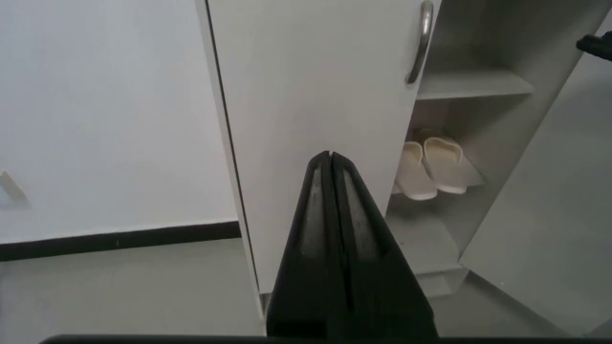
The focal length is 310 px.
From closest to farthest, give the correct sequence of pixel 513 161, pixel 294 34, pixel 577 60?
pixel 294 34, pixel 577 60, pixel 513 161

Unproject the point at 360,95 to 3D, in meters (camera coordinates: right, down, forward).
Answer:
(0.067, -0.097, 0.381)

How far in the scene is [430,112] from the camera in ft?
2.50

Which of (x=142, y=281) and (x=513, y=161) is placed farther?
(x=142, y=281)

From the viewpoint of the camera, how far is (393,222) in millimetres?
829

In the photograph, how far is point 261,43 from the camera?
31.6 centimetres

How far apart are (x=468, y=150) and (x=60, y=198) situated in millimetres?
978

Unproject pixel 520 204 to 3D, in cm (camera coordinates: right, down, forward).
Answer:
(39.8, 5.4, 57.6)

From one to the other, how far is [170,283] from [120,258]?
7.00 inches

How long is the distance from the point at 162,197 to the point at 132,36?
0.40 metres

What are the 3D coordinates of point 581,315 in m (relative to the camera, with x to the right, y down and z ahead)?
(0.547, 0.280, 0.618)

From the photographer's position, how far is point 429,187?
61.4 centimetres

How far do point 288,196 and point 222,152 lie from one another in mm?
335

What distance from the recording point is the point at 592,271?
1.838ft

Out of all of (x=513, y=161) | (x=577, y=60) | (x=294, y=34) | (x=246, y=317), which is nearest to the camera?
(x=294, y=34)

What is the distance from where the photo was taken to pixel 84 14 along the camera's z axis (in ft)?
1.74

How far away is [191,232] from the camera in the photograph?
2.954 feet

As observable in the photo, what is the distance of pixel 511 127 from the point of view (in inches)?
22.50

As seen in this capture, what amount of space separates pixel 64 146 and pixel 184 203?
11.44 inches

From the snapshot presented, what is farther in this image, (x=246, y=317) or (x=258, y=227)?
(x=246, y=317)

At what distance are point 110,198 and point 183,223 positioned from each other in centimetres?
19.3

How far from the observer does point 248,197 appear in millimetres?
456
